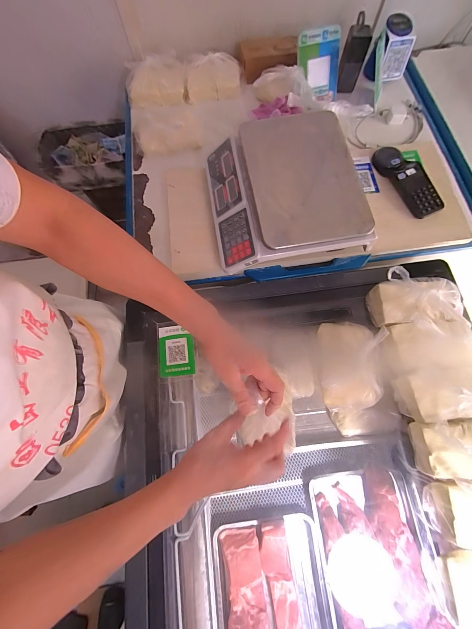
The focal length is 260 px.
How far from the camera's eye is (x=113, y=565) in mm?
290

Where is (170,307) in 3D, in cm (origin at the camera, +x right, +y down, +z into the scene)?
(-9.2, -1.0, 36.0)

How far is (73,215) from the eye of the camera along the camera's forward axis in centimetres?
31.6

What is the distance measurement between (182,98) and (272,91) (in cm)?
26.8

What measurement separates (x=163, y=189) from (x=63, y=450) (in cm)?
61.6

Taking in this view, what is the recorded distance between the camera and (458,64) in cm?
86.7

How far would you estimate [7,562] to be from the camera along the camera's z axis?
27.9 centimetres

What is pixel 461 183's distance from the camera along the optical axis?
27.81 inches

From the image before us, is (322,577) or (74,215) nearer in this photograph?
(74,215)

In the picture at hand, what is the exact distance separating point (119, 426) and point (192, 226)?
0.485 meters

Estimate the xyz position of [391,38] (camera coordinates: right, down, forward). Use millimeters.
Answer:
(431, -766, 717)

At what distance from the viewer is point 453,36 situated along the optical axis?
88.5 centimetres

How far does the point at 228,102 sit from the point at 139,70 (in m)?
0.265

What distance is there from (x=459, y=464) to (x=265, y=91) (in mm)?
1019

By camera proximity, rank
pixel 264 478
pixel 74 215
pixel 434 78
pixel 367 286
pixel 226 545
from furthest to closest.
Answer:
pixel 434 78 → pixel 226 545 → pixel 367 286 → pixel 264 478 → pixel 74 215

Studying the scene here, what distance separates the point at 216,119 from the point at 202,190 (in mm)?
299

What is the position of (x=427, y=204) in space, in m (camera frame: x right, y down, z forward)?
(0.462, -0.265, 0.623)

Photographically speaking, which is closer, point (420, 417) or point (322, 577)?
point (420, 417)

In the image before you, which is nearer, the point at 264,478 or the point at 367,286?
the point at 264,478

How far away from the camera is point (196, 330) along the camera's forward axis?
367 millimetres

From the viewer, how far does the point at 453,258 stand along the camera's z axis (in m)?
1.096

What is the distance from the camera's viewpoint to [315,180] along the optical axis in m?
0.551

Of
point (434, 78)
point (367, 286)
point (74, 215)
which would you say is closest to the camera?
point (74, 215)
